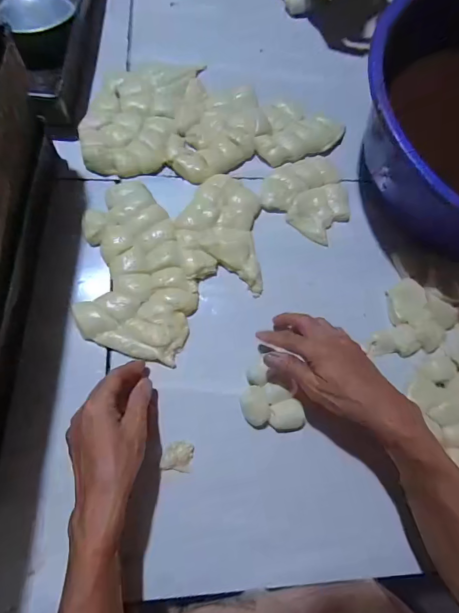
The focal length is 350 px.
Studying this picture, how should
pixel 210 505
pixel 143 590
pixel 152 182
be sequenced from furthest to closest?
pixel 152 182, pixel 210 505, pixel 143 590

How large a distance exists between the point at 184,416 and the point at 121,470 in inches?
5.23

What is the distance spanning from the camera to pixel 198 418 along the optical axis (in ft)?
1.46

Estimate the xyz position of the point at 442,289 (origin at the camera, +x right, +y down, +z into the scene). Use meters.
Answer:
(0.279, -0.022, 0.461)

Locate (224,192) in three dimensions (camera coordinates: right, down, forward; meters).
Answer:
(-0.007, -0.158, 0.481)

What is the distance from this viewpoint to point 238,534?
1.346 feet

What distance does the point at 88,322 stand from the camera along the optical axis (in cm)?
41.7

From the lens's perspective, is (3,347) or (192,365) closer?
(3,347)

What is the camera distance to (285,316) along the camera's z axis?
42.1 centimetres

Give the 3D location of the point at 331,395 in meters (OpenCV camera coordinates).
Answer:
(0.098, 0.086, 0.342)

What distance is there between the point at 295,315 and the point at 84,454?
0.26 meters

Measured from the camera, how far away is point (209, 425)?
0.45 m

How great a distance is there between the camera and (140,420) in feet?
1.15

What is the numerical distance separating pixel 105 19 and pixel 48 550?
0.74 meters

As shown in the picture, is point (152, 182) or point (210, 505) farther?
point (152, 182)

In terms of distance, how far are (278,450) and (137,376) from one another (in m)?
0.19

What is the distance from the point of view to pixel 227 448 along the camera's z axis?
17.32 inches

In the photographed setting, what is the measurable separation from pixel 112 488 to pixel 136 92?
0.52 m

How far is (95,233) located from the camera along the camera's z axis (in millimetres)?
443

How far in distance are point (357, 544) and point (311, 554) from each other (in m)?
0.05

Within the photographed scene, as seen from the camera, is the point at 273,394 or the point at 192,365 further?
the point at 192,365

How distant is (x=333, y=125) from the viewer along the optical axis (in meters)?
0.51

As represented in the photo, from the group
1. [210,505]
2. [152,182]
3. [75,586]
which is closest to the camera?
[75,586]
